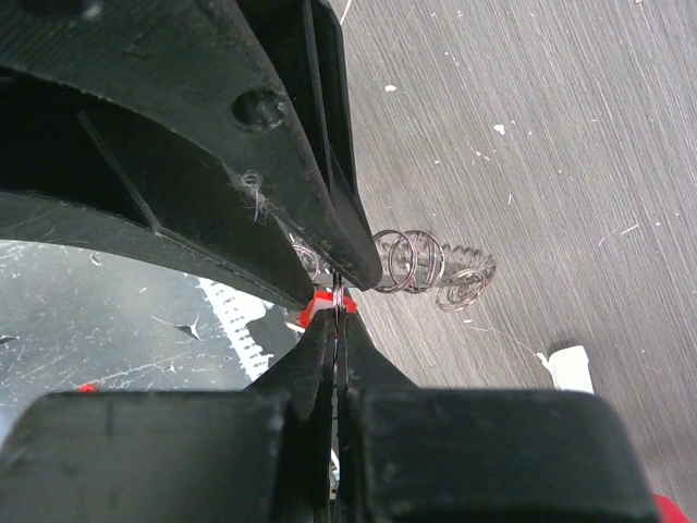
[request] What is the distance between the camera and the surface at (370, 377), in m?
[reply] Estimated at 0.086 m.
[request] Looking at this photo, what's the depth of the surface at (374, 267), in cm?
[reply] Depth: 12.6 cm.
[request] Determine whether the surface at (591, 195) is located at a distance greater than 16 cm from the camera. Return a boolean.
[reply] True
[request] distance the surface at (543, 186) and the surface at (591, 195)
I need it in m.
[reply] Looks like 0.044 m.
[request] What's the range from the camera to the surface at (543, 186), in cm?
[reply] I'd estimate 39.4 cm.
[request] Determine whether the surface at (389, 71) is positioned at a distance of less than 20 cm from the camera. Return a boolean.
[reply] False
